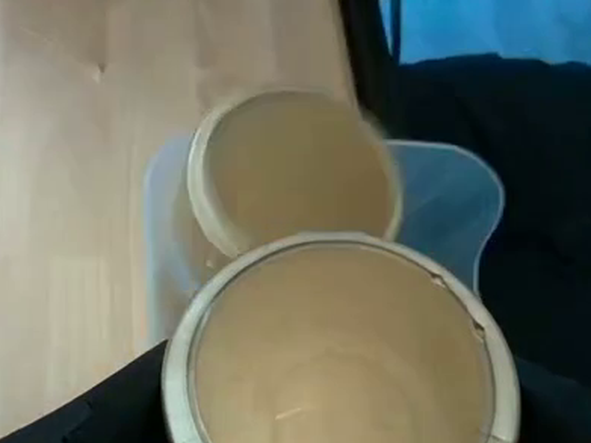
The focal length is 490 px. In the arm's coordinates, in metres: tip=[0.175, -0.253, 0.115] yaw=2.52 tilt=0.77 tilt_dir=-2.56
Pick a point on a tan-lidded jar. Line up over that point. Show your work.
Tan-lidded jar: at (337, 393)
Where the gripper would land: (311, 362)
Offset right in the picture ≈ -0.006 m, after correcting for the viewing angle (in raw pixels, the point is right of the landing spot)
Offset up in the picture ≈ -0.010 m
Picture right, in the arm's axes = (cos(yaw), sin(yaw)) = (cos(2.52), sin(2.52)) = (-0.813, 0.582)
Picture up, in the arm's axes = (-sin(yaw), cos(yaw)) = (-0.582, -0.813)
Move = offset right * picture right + offset up * picture up = -0.006 * (-0.813, 0.582) + (-0.010) * (-0.582, -0.813) = (0.011, 0.005) m
Goal = tip + move = (0.175, -0.253) + (0.011, 0.005) = (0.186, -0.248) m
Length of the move = sqrt(0.011^2 + 0.005^2) = 0.012 m
Lined up before moving (within 0.02 m)? 0.012 < 0.02, so yes
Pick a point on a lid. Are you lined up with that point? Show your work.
Lid: at (174, 396)
Where the gripper would land: (311, 362)
Offset right in the picture ≈ -0.033 m
Offset up in the picture ≈ -0.012 m
Picture right, in the arm's axes = (cos(yaw), sin(yaw)) = (cos(2.52), sin(2.52)) = (-0.813, 0.582)
Picture up, in the arm's axes = (-sin(yaw), cos(yaw)) = (-0.582, -0.813)
Move = offset right * picture right + offset up * picture up = -0.033 * (-0.813, 0.582) + (-0.012) * (-0.582, -0.813) = (0.034, -0.009) m
Goal = tip + move = (0.175, -0.253) + (0.034, -0.009) = (0.209, -0.262) m
Length of the move = sqrt(0.034^2 + (-0.009)^2) = 0.035 m
Lined up (within 0.02 m)? 0.035 >= 0.02, so no
